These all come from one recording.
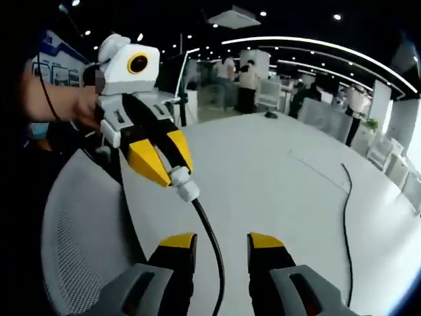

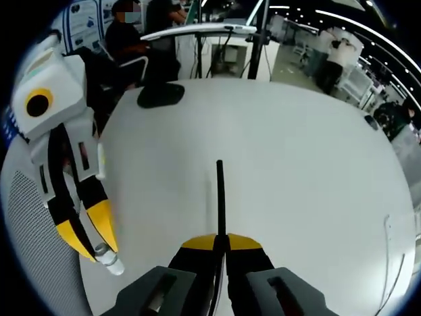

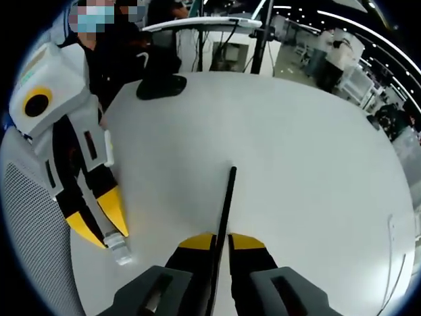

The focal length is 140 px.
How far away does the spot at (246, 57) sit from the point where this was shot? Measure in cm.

138.3 centimeters

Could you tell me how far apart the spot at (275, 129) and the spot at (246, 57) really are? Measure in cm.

171.1 centimeters

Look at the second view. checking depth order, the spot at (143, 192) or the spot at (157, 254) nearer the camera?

the spot at (157, 254)

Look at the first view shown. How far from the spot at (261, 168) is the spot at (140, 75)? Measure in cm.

40.9 centimeters

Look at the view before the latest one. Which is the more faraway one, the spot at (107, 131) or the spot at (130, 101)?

the spot at (130, 101)

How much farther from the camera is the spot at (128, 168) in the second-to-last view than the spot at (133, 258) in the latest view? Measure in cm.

7.8 centimeters

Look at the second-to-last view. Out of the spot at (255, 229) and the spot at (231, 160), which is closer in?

the spot at (255, 229)

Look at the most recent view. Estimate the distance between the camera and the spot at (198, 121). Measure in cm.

20.2 centimeters

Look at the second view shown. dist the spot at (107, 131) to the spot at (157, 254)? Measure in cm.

23.3 centimeters

